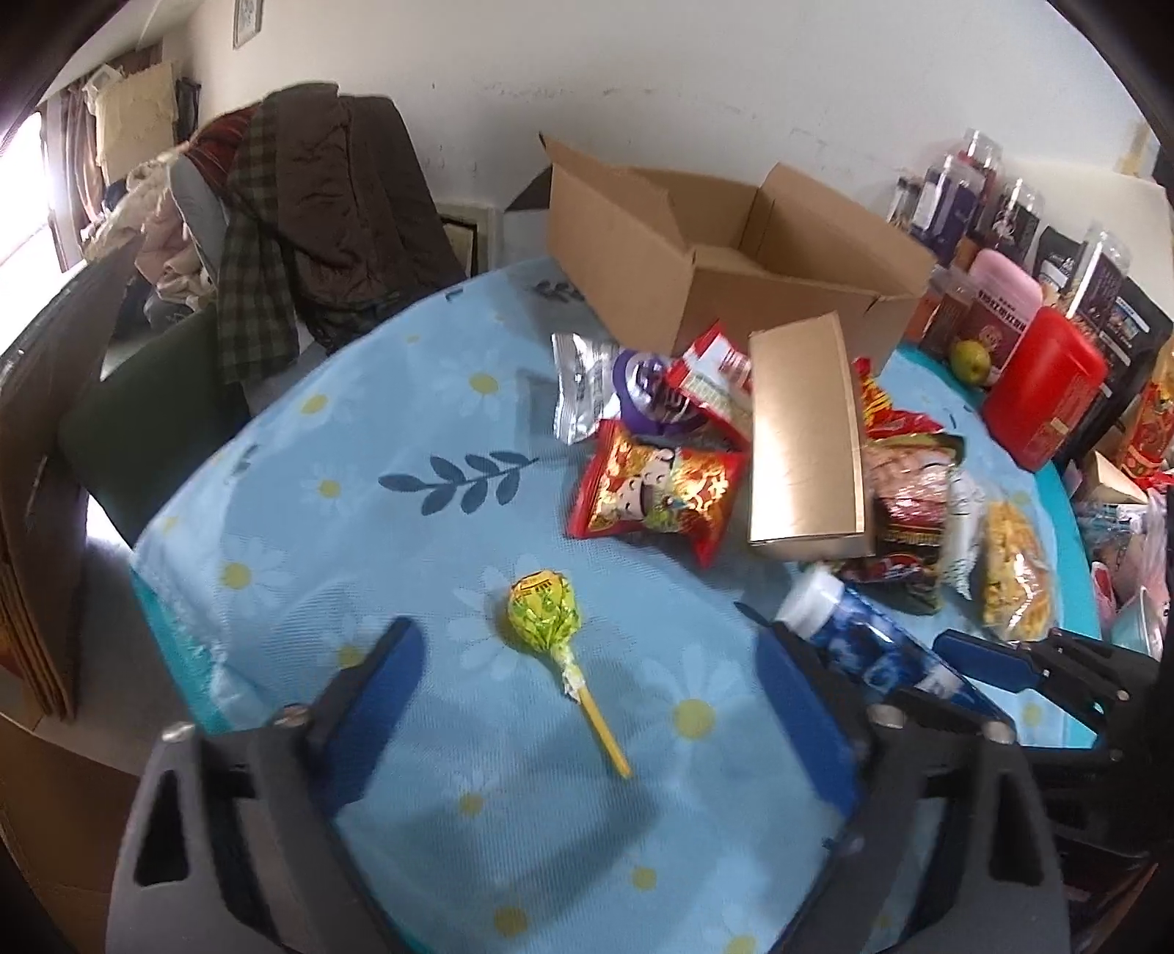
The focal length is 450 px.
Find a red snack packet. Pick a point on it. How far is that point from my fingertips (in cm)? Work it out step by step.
Where the fingertips would meet: pixel (584, 613), depth ~ 13.1 cm
Red snack packet: pixel (633, 485), depth ~ 17.5 cm
Ahead = object depth - fingertip depth = 17.5 - 13.1 = 4.4 cm
Right of the fingertips ~ 1.9 cm
Down from the fingertips ~ -3.9 cm
Straight-line distance = sqrt(ahead**2 + right**2 + down**2) = sqrt(4.4**2 + 1.9**2 + (-3.9)**2) = 6.2 cm
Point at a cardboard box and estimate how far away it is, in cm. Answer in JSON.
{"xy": [808, 505], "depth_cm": 15.2}
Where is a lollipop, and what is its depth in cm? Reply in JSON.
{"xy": [544, 610], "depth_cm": 14.5}
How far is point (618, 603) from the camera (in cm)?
17.1
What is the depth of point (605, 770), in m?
0.129
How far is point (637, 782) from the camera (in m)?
0.127
